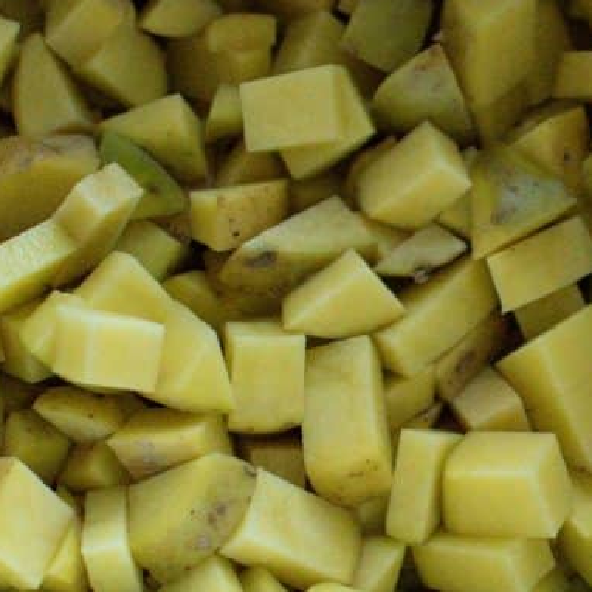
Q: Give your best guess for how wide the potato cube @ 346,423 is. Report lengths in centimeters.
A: 1.8cm.
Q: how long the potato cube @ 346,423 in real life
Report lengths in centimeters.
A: 3.6cm.
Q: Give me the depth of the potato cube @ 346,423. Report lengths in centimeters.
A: 52.4cm.
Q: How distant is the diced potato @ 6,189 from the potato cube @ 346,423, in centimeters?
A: 9.4cm.
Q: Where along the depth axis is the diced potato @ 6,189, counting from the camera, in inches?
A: 21.3in.
